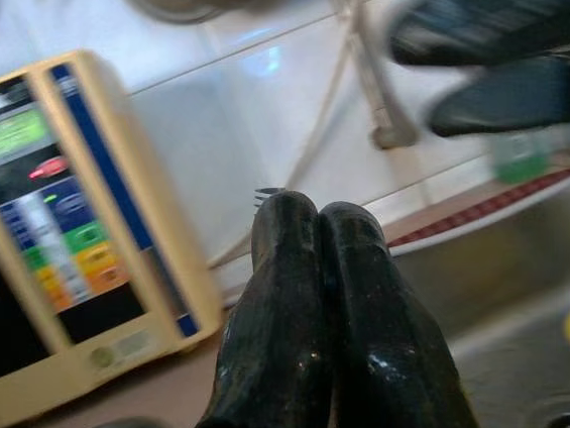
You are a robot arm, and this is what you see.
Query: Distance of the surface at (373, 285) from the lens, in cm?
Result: 6.6
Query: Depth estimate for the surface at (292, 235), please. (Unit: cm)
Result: 7.8
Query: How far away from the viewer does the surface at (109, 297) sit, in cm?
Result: 35.1
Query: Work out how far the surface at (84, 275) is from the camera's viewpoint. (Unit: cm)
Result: 34.6
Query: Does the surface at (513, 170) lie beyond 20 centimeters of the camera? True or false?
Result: True.
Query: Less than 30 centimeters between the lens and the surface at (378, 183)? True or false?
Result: False.
